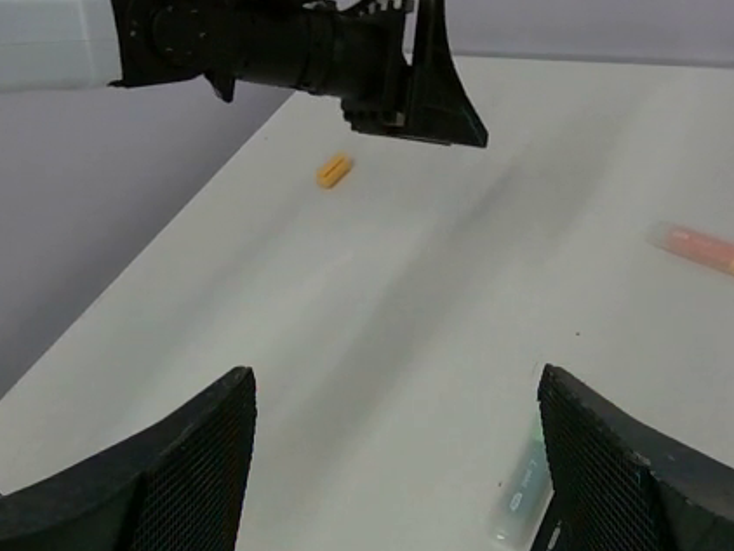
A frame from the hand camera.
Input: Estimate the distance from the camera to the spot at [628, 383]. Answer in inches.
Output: roughly 19 inches
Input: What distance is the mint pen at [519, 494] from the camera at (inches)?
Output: roughly 18 inches
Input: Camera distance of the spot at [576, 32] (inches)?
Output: roughly 31 inches
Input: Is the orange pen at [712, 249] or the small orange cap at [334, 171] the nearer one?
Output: the orange pen
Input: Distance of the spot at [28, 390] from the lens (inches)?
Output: roughly 29 inches
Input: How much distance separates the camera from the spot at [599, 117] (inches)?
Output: roughly 27 inches
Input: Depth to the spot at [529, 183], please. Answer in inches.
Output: roughly 26 inches
